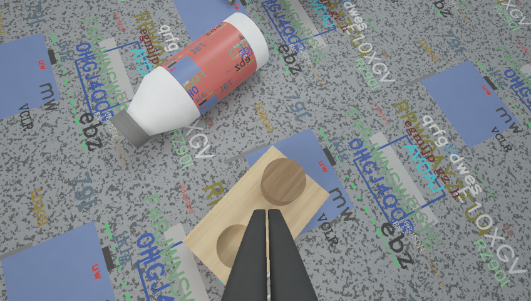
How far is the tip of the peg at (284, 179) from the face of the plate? ~25 mm
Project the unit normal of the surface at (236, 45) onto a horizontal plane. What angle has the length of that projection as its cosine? ~64 degrees
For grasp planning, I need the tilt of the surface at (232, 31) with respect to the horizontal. ~1 degree
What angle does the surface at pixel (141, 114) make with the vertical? ~61 degrees
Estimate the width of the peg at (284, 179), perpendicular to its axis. ~28 mm
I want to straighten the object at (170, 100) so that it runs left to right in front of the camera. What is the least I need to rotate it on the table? ~45 degrees
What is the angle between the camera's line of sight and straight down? ~18 degrees
